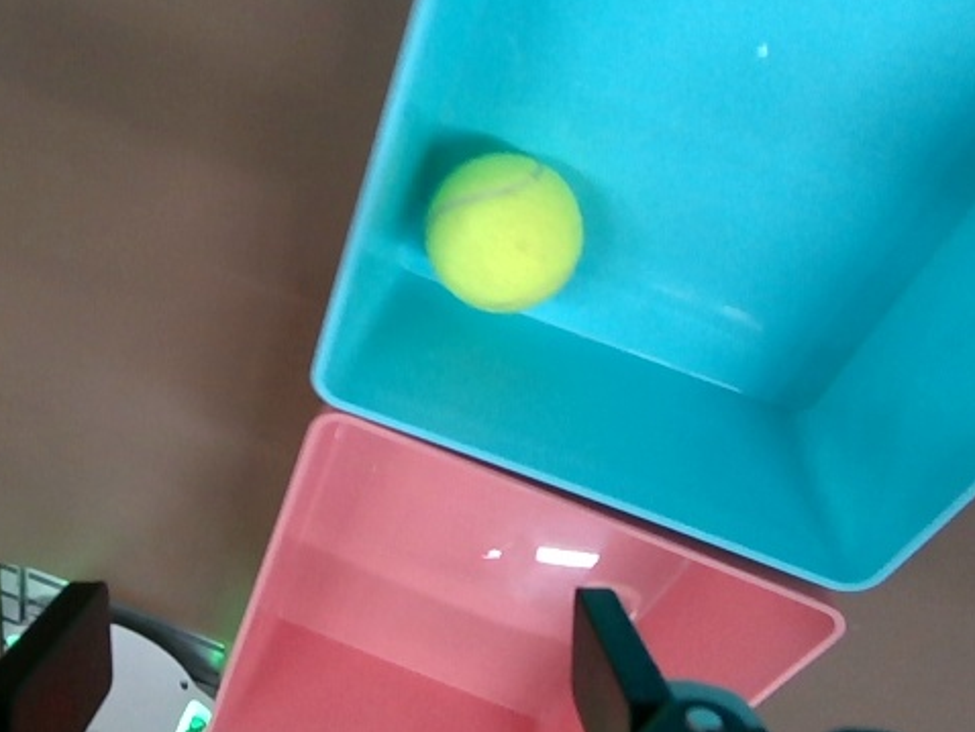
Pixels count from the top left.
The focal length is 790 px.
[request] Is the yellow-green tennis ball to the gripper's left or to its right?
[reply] Right, I think.
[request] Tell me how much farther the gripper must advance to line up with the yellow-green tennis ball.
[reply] Close to 15.3 cm.
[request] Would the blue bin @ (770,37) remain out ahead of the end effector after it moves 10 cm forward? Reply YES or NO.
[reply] YES
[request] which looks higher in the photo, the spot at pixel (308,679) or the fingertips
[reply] In the photo, the fingertips appear higher than the spot at pixel (308,679).
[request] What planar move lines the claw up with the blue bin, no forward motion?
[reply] 15.5 cm right and 15.1 cm up, roughly.
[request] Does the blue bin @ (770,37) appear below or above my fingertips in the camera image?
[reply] In the camera image, the blue bin @ (770,37) is above the fingertips.
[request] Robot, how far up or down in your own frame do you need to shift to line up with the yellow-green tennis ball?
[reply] 8.1 cm up.
